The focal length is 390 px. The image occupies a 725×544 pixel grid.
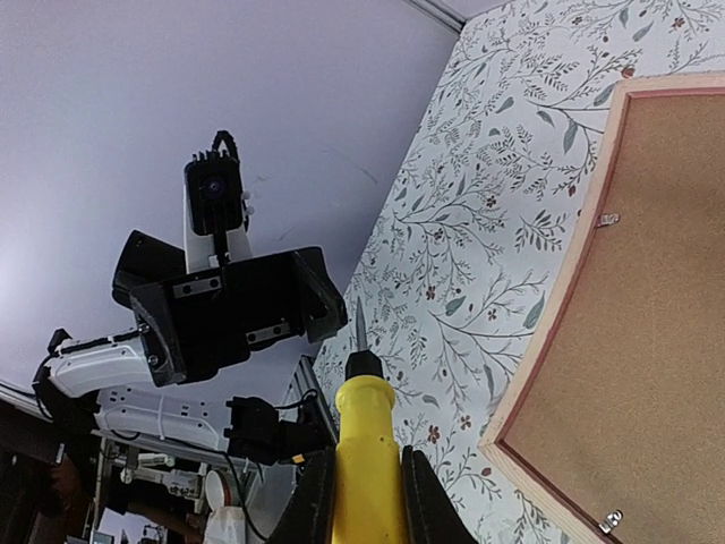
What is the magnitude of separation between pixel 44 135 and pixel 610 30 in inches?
32.05

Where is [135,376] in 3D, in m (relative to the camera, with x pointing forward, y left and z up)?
(0.364, 0.252, -0.117)

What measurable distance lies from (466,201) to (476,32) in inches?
13.30

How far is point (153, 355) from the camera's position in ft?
0.719

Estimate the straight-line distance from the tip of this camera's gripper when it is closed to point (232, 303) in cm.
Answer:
19.5

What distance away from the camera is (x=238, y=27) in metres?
0.534

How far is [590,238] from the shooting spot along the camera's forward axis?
10.08 inches

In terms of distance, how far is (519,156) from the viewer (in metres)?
0.377

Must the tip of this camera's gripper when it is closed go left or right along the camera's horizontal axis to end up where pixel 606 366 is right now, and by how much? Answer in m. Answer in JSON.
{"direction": "right", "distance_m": 0.158}

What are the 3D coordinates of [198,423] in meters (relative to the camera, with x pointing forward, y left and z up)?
(0.465, 0.225, -0.208)

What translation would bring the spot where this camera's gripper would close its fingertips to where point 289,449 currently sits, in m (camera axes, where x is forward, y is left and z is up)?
(0.423, 0.111, -0.209)

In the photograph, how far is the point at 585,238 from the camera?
0.840ft

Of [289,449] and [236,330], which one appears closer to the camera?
[236,330]

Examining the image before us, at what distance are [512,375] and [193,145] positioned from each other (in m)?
0.570

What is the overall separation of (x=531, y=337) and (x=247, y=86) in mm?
562

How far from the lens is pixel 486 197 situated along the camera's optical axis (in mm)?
409

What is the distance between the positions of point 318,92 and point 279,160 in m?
0.137

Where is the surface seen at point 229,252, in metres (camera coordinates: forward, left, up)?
(0.268, 0.098, 0.013)

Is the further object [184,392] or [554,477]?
[184,392]

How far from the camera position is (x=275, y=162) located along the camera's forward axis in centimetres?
62.9

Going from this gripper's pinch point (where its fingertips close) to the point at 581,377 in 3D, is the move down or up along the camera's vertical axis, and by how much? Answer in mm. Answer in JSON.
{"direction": "down", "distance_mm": 22}

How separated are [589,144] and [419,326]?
0.270 m

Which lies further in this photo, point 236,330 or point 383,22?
point 383,22

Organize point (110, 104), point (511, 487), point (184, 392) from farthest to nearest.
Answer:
point (184, 392) > point (110, 104) > point (511, 487)

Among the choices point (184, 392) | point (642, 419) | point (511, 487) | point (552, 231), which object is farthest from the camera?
point (184, 392)

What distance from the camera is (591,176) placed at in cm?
28.4

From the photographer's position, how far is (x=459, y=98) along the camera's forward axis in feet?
1.733
